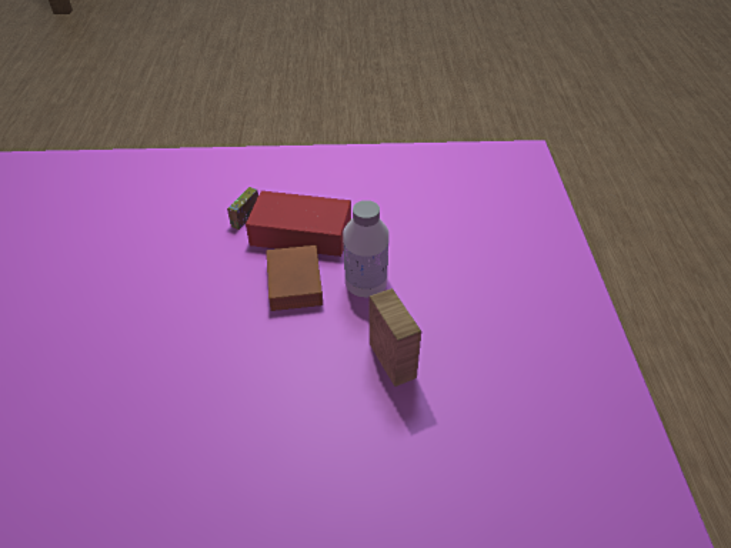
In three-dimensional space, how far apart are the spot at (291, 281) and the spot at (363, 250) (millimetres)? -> 101 mm
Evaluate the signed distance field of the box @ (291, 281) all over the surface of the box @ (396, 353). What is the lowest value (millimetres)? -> 79 mm
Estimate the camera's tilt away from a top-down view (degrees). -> 44°
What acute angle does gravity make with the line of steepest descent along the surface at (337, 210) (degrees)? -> 89°
